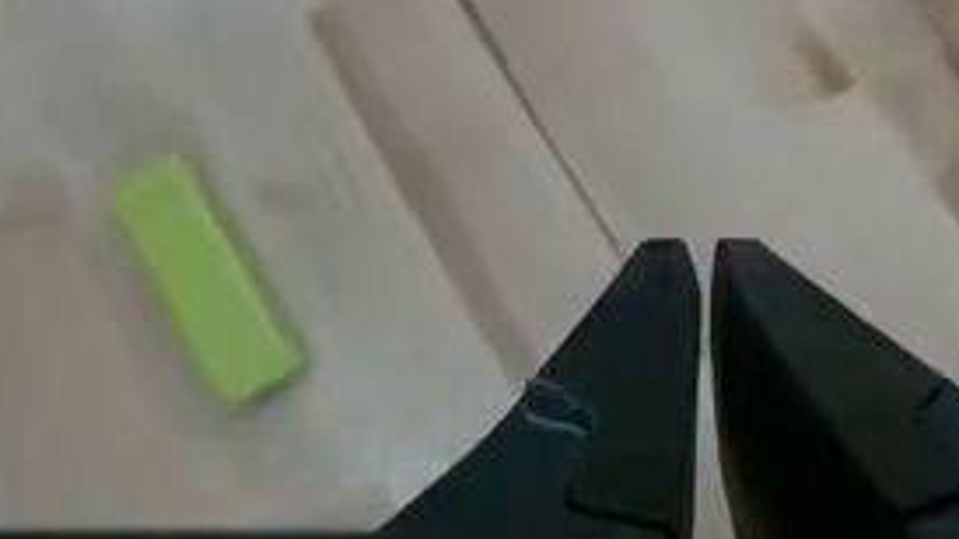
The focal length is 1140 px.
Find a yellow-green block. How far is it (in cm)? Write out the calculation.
Location: (243, 344)
Edges: (167, 302), (242, 257)
Size in the image = sqrt((242 - 167)^2 + (302 - 257)^2) = 87 px
Physical size ≈ 2.4 cm
Depth = focal length * physical size / size in the image = 1140 * 2.4 / 87 = 31.4 cm
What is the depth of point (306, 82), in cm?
35.3
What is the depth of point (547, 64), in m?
0.350
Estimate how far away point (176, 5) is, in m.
0.364
